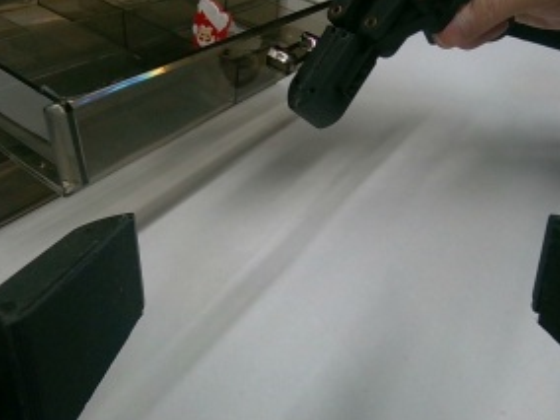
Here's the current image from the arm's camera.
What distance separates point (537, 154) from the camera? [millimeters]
309

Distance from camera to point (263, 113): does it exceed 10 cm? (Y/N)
Y

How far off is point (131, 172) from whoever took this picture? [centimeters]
24.7

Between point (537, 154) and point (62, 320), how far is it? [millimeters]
338

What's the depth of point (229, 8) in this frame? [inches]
10.8

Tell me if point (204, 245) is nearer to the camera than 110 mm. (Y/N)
N

